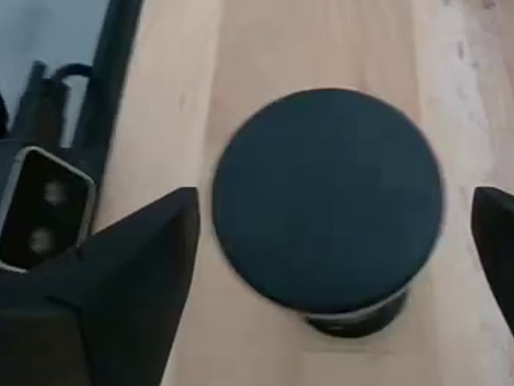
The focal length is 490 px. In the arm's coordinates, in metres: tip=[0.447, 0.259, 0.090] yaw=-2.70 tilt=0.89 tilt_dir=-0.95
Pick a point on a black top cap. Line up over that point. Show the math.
Black top cap: pixel (327, 204)
Going straight down, the gripper lands at: (334, 208)
Offset right in the picture ≈ 0.001 m
Offset up in the picture ≈ -0.005 m
Picture right, in the arm's axes = (cos(yaw), sin(yaw)) = (cos(-2.70), sin(-2.70)) = (-0.904, -0.427)
Picture up, in the arm's axes = (-sin(yaw), cos(yaw)) = (0.427, -0.904)
Move = offset right · picture right + offset up · picture up = 0.001 · (-0.904, -0.427) + (-0.005) · (0.427, -0.904) = (-0.003, 0.004) m
Target = tip + move = (0.447, 0.259) + (-0.003, 0.004) = (0.444, 0.263) m
Distance to move = √((-0.003)² + 0.004²) = 0.005 m
Lined up already (within 0.02 m)? 0.005 < 0.02, so yes
